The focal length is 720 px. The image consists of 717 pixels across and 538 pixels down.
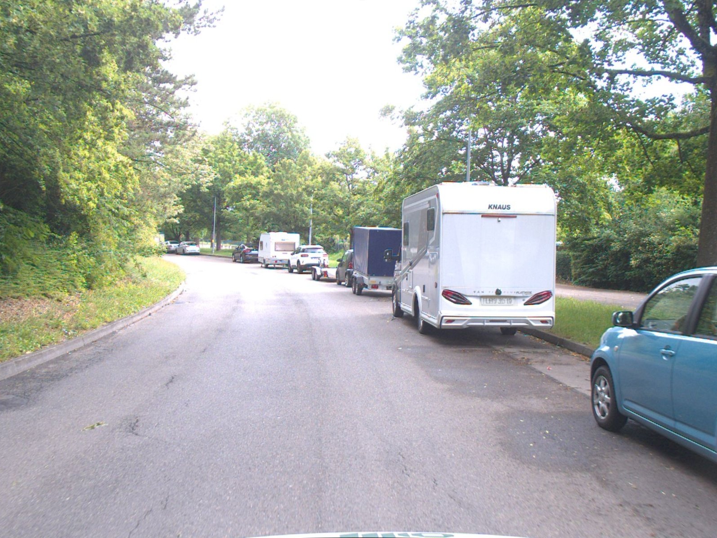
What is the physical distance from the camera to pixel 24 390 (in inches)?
326

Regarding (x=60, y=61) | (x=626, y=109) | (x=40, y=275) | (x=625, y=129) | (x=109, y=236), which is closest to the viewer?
(x=60, y=61)

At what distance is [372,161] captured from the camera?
49.1 meters

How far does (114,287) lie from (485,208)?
34.5 ft

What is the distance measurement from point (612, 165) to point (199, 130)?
1466cm

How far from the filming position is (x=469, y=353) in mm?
11912

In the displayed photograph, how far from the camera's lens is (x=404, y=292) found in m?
16.9

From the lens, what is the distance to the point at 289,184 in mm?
61033

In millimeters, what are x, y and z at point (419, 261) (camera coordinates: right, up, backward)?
(1254, 145, -14813)

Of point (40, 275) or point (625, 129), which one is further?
point (625, 129)

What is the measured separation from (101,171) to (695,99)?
14.6 m

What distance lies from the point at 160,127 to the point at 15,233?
1361 centimetres

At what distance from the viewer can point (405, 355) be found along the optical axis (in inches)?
442

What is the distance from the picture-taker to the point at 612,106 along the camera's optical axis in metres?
16.3

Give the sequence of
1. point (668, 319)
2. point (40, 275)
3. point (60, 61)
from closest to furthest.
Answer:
point (668, 319), point (60, 61), point (40, 275)

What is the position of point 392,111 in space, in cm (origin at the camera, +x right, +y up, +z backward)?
(117, 516, -2494)

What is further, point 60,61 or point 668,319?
point 60,61

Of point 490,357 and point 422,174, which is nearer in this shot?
point 490,357

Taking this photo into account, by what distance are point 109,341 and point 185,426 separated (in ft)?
23.1

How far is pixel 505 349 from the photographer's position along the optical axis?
1240 centimetres

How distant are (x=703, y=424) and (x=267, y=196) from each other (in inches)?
2330

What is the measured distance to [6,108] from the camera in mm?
13097

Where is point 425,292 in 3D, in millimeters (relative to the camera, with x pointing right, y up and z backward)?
(1336, -457, -14540)
